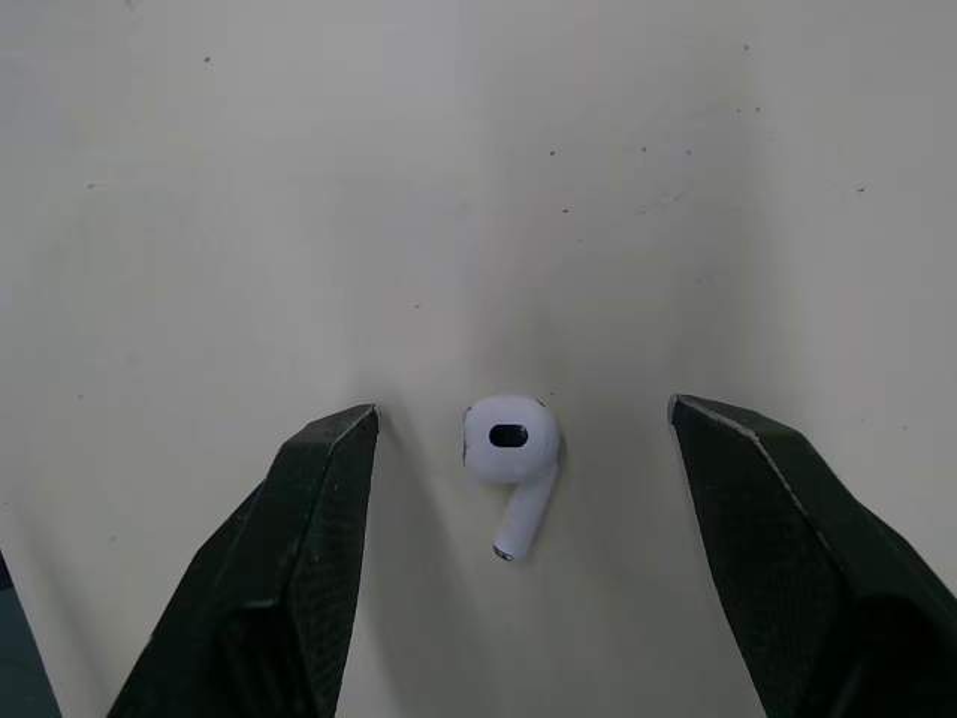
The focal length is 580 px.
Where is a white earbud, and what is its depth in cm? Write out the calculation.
Pixel: (513, 440)
Opposite edges: (512, 395), (512, 560)
Size in the image = 560 − 395 = 165 px
Physical size ≈ 3.0 cm
Distance from the camera = focal length × physical size / size in the image = 580 × 3.0 / 165 = 10.5 cm
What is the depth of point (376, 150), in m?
0.10
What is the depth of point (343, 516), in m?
0.08
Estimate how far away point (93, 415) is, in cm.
11.2
